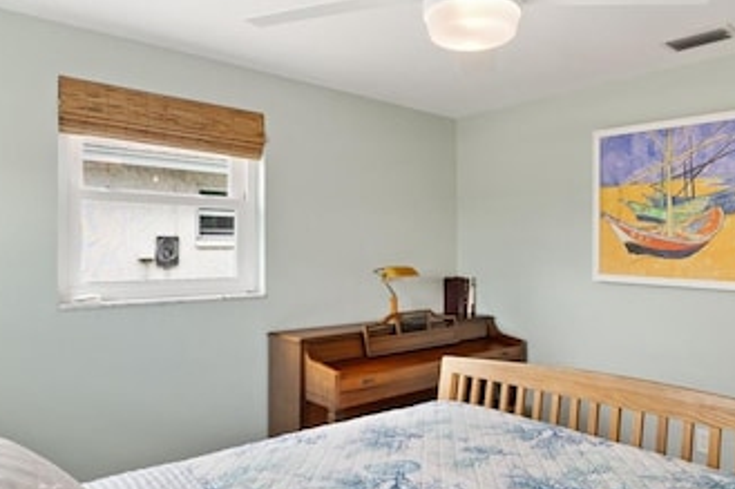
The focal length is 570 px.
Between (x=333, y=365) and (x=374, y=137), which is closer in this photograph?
(x=333, y=365)

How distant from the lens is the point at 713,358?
8.75 feet

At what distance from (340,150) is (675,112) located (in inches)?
74.4

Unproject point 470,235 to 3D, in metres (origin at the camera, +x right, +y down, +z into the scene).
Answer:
(0.75, -0.06, 3.97)

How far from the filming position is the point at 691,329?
2.76 metres

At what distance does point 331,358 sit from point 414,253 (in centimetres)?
103

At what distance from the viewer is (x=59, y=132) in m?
2.60

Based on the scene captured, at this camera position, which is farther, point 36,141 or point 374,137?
point 374,137

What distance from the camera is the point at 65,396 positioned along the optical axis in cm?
259

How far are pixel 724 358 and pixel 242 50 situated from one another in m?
2.80

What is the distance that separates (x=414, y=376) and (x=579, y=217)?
1.35 metres

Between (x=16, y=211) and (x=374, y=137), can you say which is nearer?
(x=16, y=211)

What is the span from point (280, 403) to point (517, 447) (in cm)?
165

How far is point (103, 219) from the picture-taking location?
9.20 ft

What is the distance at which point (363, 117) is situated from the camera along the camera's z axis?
3.58 m

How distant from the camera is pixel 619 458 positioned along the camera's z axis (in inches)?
63.0

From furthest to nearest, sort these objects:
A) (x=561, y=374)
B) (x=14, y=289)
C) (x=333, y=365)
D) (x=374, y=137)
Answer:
(x=374, y=137)
(x=333, y=365)
(x=14, y=289)
(x=561, y=374)

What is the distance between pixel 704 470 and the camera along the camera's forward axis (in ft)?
4.91

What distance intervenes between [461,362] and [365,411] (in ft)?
3.30

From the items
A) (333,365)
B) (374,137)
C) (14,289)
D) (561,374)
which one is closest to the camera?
(561,374)

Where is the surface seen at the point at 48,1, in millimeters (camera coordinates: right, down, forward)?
(-1222, -950, 2384)

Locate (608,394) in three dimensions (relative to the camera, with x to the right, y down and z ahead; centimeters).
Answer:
(83, 51, 185)

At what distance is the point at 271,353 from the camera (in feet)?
10.4
